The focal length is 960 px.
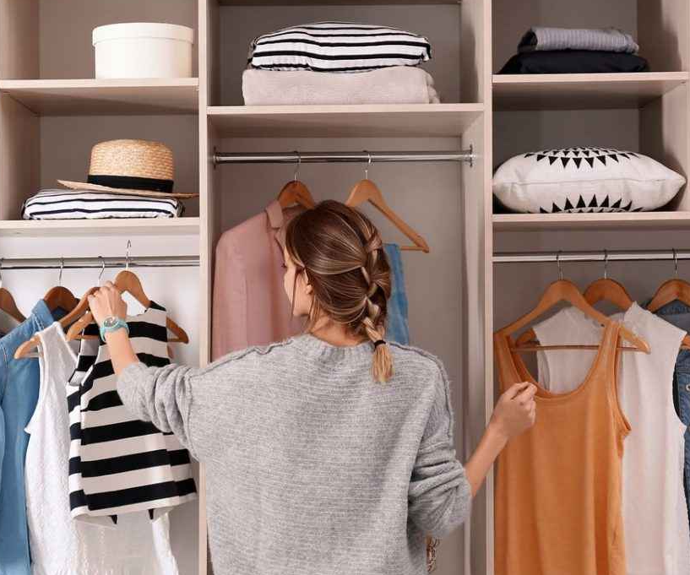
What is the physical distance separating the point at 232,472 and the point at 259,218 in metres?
0.86

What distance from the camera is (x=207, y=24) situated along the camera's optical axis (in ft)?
7.64

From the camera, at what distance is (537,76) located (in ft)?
7.69

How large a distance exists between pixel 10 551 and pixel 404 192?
4.61 feet

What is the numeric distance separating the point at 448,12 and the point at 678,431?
1.30 m

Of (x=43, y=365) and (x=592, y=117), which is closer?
(x=43, y=365)

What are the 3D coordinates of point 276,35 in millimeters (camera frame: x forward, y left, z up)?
(2326, 166, 609)

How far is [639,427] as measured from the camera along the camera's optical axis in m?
2.42

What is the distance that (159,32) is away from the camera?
2358mm

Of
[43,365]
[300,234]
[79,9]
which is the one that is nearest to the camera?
[300,234]

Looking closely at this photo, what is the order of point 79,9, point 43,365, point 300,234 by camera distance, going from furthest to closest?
point 79,9 → point 43,365 → point 300,234

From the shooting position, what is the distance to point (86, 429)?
7.24ft

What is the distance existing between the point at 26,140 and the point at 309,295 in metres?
1.26

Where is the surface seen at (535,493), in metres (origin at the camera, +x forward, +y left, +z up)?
(2.37, -0.47, -0.50)

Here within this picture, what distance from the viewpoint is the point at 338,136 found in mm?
2687

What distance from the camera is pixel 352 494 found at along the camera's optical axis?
1.66m

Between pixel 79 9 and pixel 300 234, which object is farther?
pixel 79 9

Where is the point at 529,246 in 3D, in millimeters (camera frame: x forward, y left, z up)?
(2748, -521, 115)

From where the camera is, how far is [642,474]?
7.91 feet

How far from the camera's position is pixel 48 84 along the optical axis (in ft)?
7.54

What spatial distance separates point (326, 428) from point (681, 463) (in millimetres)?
1136

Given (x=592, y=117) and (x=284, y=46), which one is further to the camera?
(x=592, y=117)

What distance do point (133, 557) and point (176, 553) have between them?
1.26 feet
